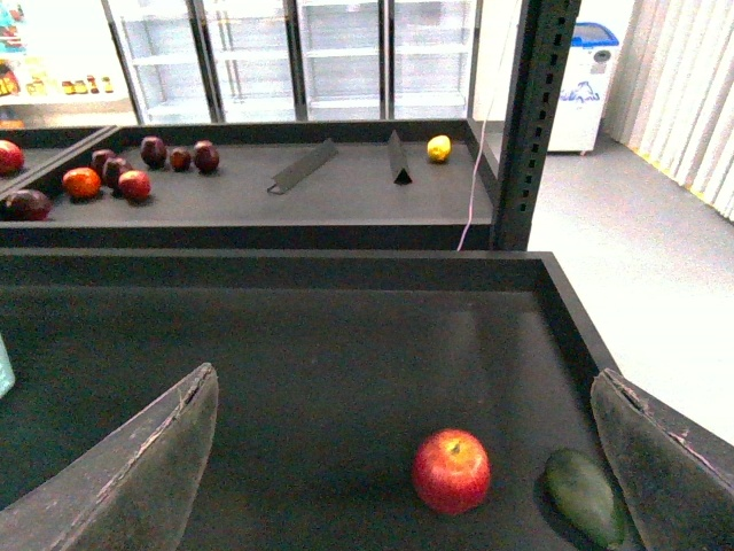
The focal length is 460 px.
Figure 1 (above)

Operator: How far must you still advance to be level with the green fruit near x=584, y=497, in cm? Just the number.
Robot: 20.7
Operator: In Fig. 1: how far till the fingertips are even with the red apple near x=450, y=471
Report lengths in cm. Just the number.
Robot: 22.7
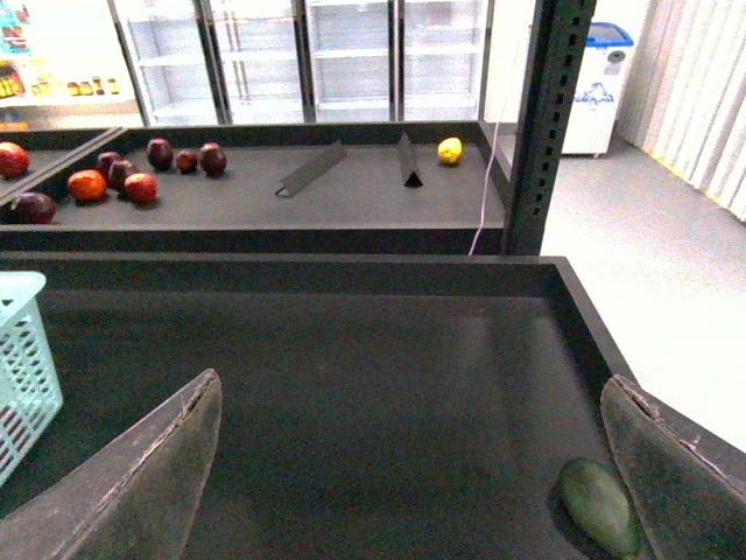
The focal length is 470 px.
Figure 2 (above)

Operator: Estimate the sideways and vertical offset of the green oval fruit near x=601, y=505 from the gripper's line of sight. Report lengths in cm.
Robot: right: 21.1 and down: 33.7
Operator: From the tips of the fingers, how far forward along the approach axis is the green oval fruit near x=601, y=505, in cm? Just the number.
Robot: 20.4
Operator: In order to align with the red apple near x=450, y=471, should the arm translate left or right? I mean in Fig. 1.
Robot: right
